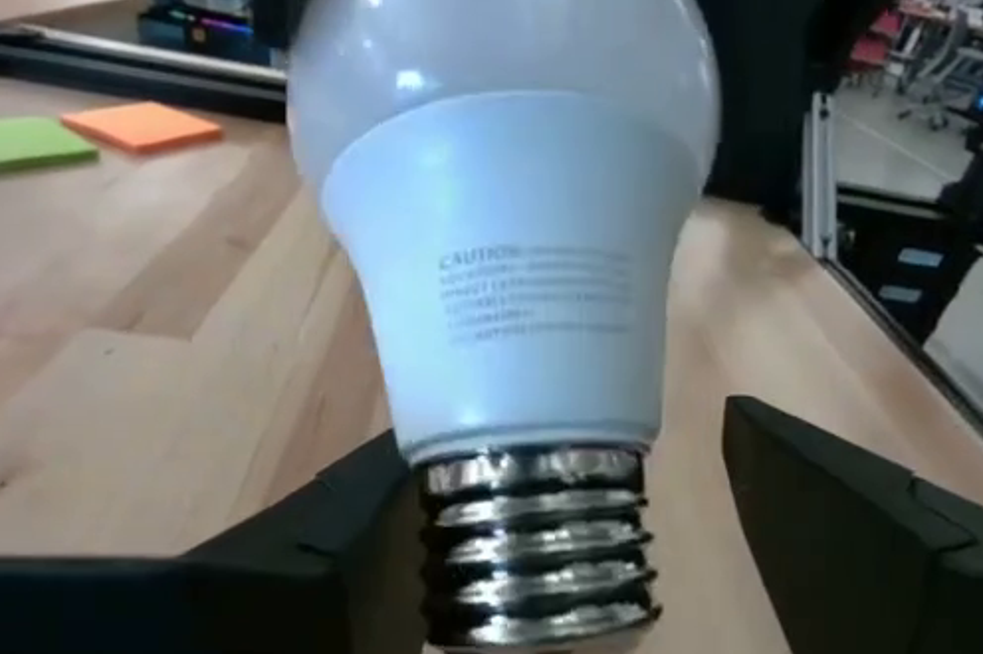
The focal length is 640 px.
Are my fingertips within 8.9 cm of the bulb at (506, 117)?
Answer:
yes
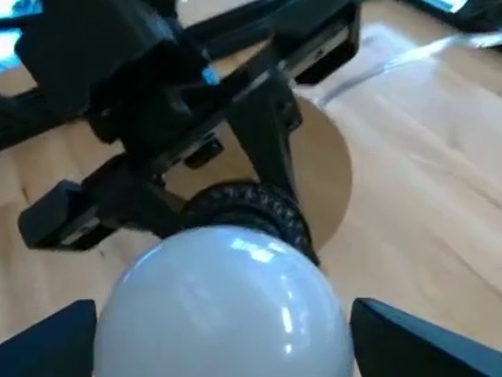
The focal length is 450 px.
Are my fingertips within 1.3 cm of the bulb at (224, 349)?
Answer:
no
